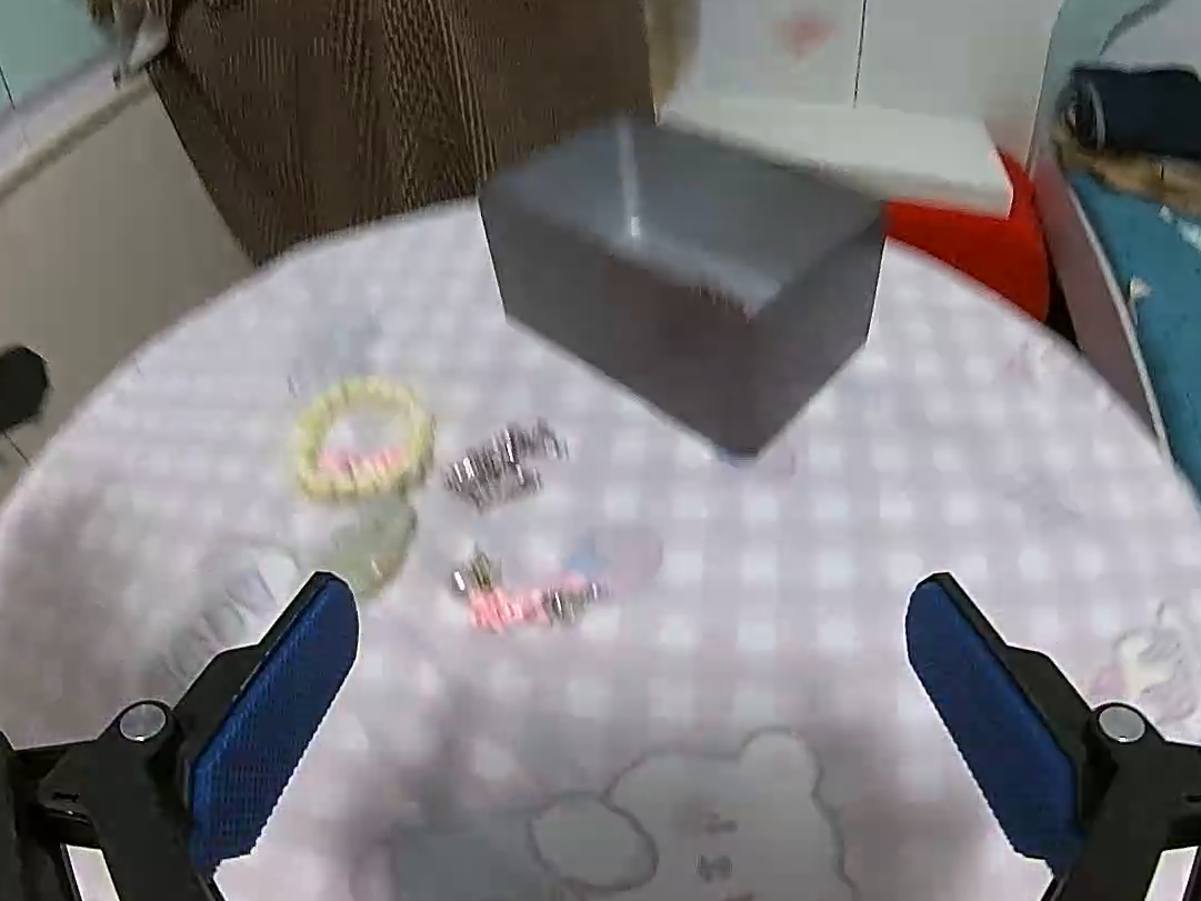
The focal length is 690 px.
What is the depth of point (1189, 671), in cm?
15.9
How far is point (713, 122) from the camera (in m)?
1.181
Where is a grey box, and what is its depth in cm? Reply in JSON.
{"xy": [696, 268], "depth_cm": 21.4}
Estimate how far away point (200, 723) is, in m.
0.064
